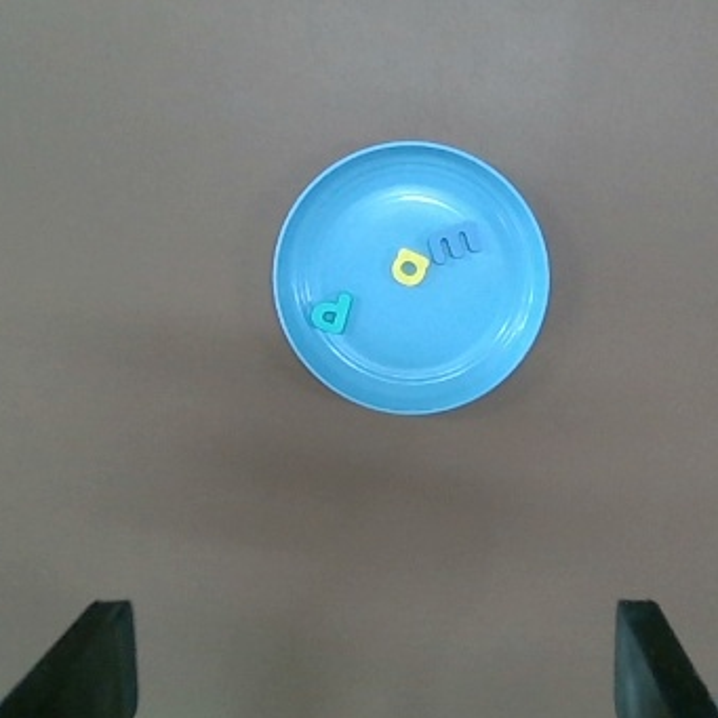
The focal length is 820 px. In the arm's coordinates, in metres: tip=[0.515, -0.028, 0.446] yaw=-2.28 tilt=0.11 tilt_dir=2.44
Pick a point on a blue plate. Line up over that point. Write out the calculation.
Blue plate: pixel (415, 331)
Spot straight below the gripper: (415, 275)
Error right in the picture ≈ 0.000 m
Error up in the picture ≈ -0.043 m
Picture right, in the arm's axes = (cos(yaw), sin(yaw)) = (cos(-2.28), sin(-2.28)) = (-0.651, -0.759)
Picture up, in the arm's axes = (-sin(yaw), cos(yaw)) = (0.759, -0.651)
Move = error right × picture right + error up × picture up = 0.000 × (-0.651, -0.759) + (-0.043) × (0.759, -0.651) = (-0.033, 0.028) m
Target = tip + move = (0.515, -0.028) + (-0.033, 0.028) = (0.482, 0.000) m
Length of the move = √((-0.033)² + 0.028²) = 0.043 m
Lined up already (within 0.02 m)? 0.043 ≥ 0.02, so no
